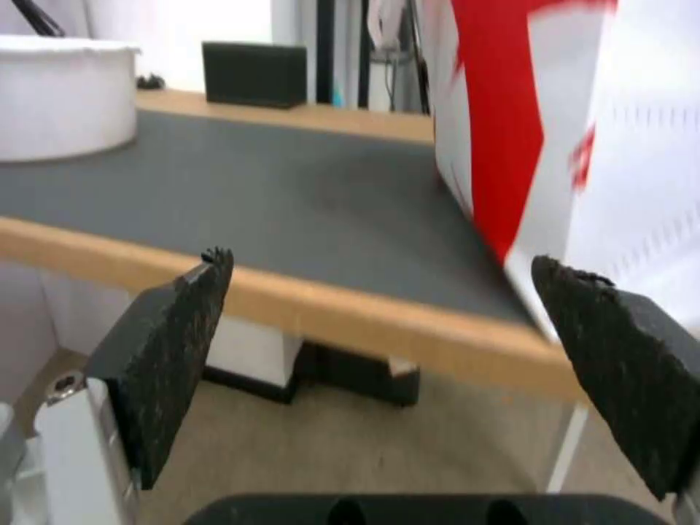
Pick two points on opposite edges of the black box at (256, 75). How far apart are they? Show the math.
Real size ≈ 22.6 cm
Opposite edges: (204, 72), (306, 78)
Size in pixels = √((306 - 204)² + (78 - 72)²) = 102 px
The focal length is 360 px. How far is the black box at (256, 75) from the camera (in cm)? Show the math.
Distance from the camera = focal length · real size / size in pixels = 360 · 22.6 / 102 = 79.8 cm
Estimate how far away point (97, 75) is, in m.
0.400
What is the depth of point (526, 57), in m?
0.180
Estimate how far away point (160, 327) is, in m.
0.087
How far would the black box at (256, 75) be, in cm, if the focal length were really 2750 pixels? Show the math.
Distance from the camera = focal length · real size / size in pixels = 2750 · 22.6 / 102 = 609.3 cm
